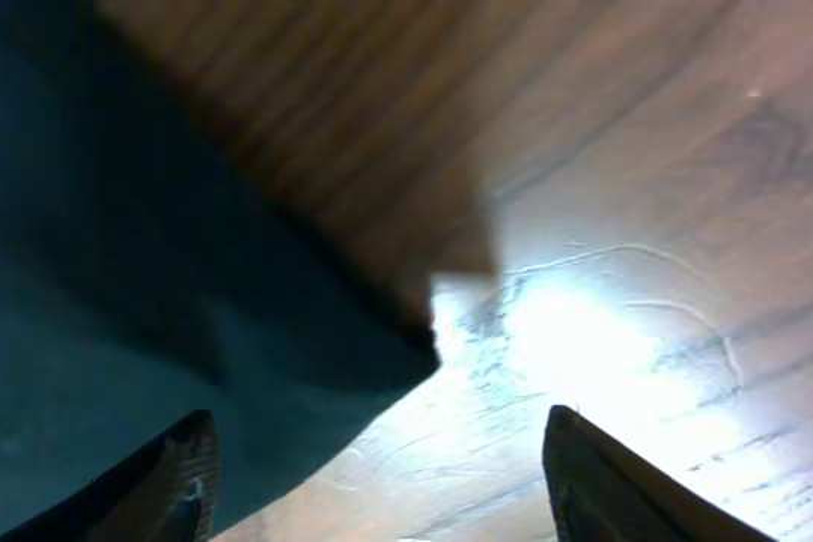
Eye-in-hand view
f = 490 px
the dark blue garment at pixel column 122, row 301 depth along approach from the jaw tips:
23 mm
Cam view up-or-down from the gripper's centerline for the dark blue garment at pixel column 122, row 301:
up
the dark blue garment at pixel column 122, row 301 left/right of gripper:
left
